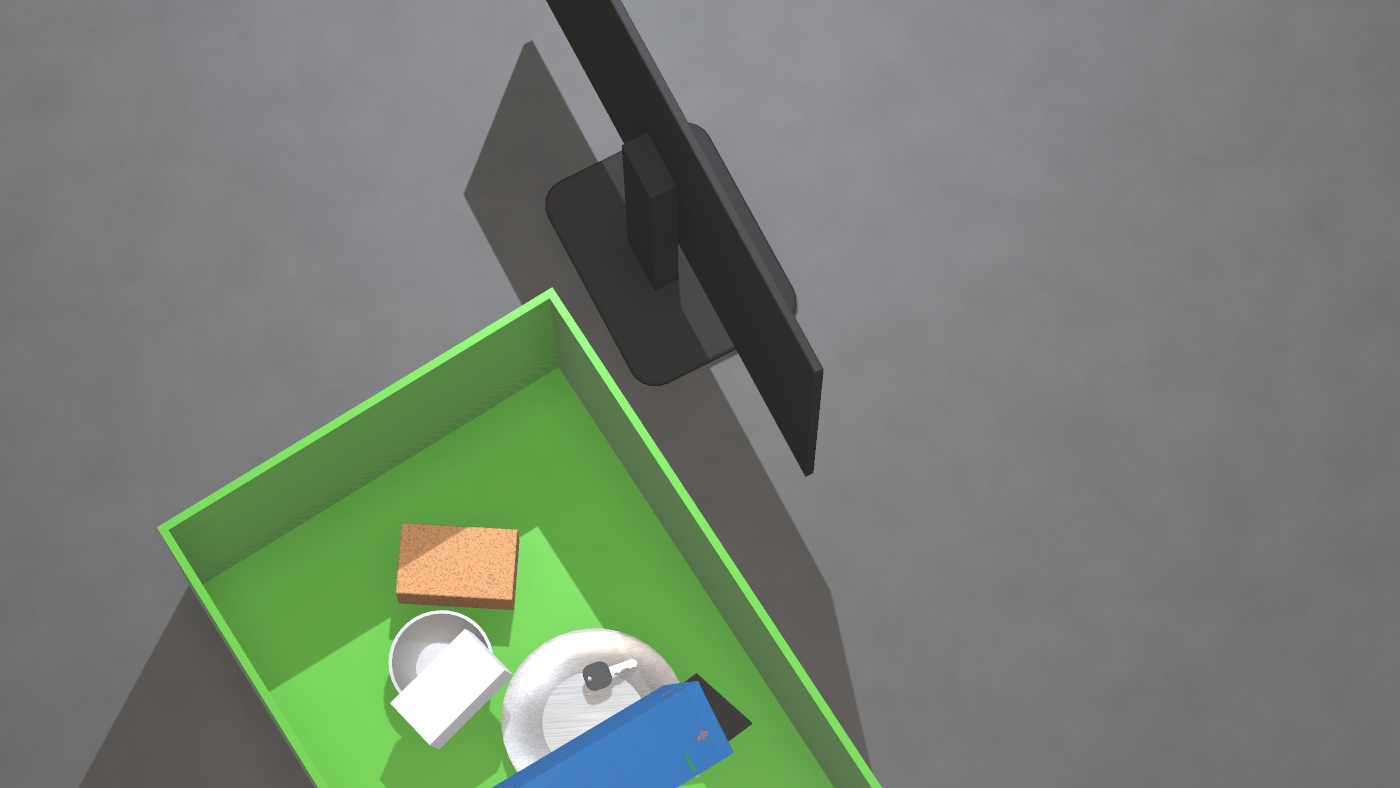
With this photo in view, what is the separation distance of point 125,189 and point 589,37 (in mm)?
505

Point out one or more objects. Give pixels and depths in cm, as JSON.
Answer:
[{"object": "box", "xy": [457, 566], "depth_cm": 360.4}, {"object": "key", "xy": [603, 673], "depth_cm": 360.3}]

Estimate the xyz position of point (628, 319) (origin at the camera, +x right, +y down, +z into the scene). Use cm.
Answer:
(-6.6, -6.9, 370.4)

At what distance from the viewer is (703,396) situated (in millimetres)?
3694

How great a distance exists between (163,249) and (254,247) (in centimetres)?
8.5

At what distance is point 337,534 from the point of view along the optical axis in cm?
365.7

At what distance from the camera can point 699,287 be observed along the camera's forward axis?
3.712 meters

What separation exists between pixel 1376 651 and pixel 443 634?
845 mm

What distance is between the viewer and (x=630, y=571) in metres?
3.647

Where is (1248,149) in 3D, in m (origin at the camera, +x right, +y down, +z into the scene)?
(0.515, -0.229, 3.758)

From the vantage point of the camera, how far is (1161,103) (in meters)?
3.771

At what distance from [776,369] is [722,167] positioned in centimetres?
37.7

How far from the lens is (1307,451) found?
12.070 ft

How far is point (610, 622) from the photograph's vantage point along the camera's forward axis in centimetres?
363.4

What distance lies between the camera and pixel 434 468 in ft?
12.052
